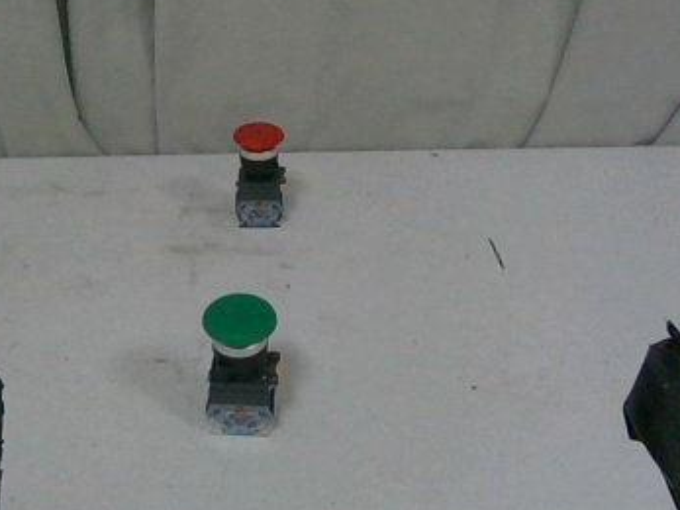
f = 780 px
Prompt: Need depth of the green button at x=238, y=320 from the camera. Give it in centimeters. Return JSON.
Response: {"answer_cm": 41.2}

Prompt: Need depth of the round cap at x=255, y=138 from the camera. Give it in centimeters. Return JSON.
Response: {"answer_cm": 57.9}

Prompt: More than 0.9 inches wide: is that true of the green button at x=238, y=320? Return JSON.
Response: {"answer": true}

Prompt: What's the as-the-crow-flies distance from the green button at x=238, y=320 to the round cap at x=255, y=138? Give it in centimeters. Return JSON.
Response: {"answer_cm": 19.9}

